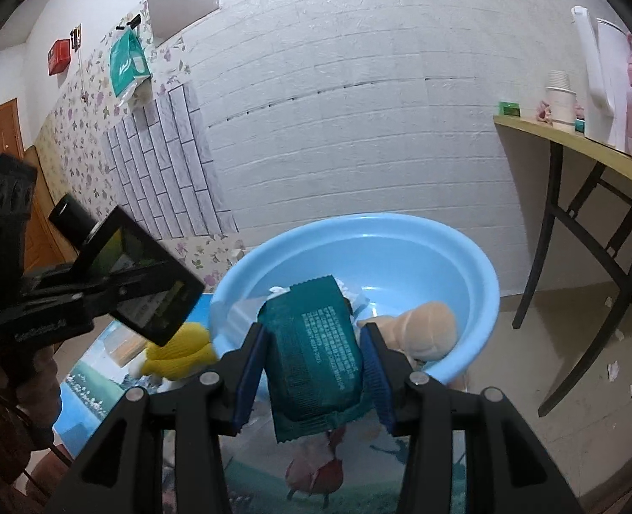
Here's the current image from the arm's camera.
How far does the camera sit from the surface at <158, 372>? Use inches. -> 8.3 in
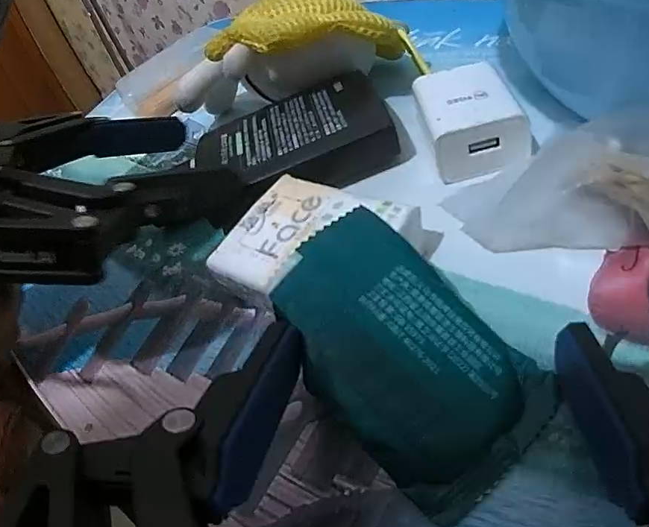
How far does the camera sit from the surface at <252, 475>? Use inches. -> 3.4 in
